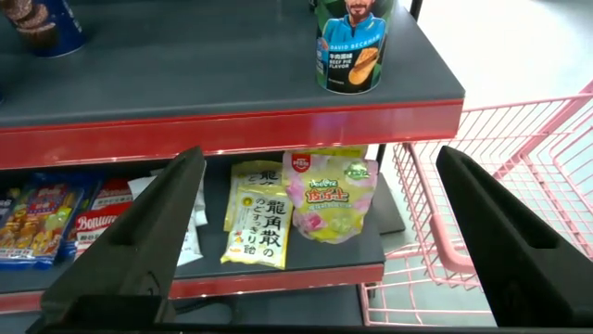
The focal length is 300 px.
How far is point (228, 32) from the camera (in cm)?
39.7
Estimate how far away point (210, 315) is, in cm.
92.1
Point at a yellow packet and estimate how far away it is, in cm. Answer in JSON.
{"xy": [258, 235], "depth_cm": 66.0}
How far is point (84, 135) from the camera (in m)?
0.280
